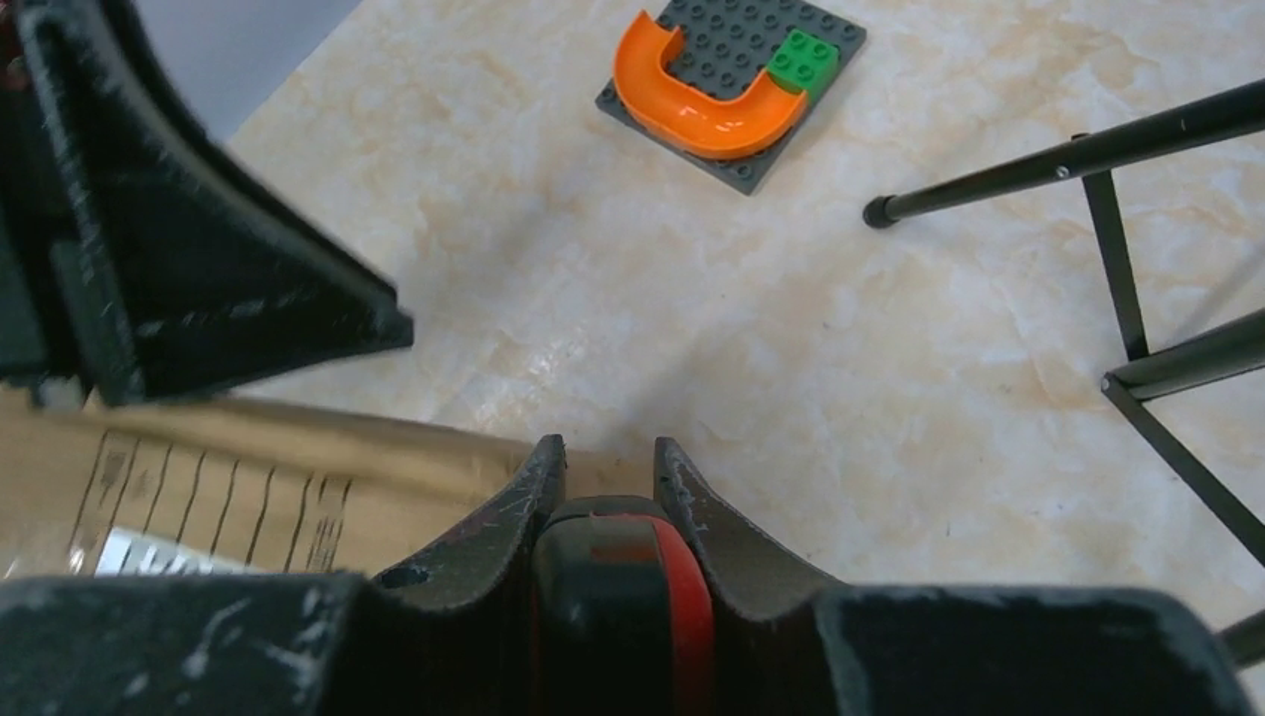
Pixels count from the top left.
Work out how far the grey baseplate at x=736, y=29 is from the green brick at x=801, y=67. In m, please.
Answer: around 0.062 m
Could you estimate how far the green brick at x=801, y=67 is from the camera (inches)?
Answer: around 15.1 in
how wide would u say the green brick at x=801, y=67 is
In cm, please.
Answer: around 3.5 cm
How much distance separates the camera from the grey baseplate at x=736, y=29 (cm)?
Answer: around 41.6 cm
